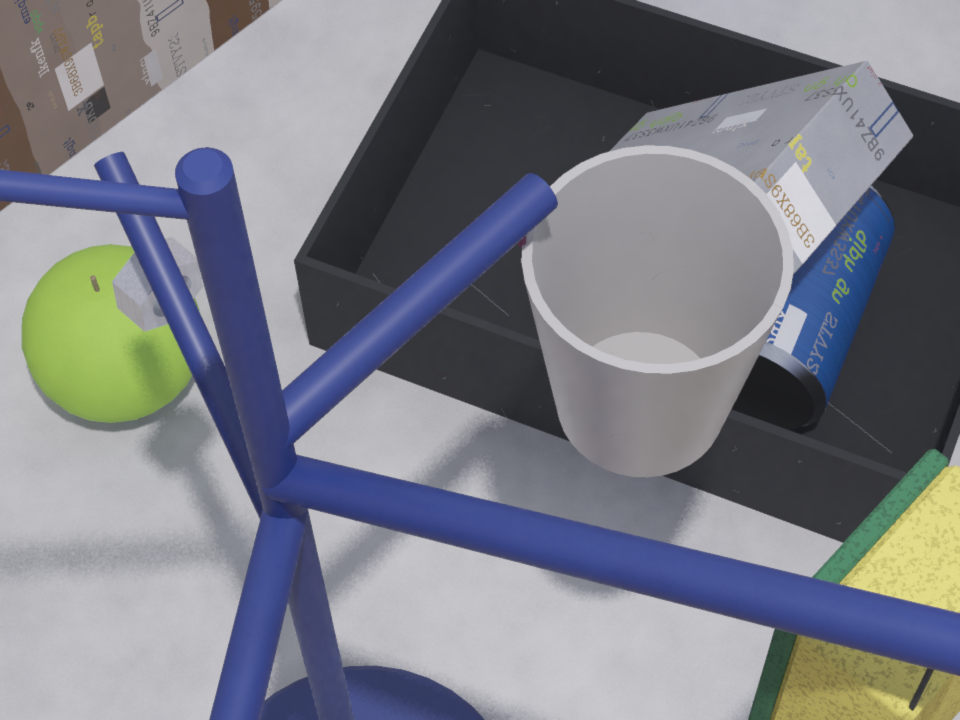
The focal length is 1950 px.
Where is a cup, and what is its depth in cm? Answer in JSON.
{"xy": [654, 298], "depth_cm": 63.4}
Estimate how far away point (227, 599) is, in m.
0.878
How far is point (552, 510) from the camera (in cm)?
89.7
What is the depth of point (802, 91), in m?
0.840
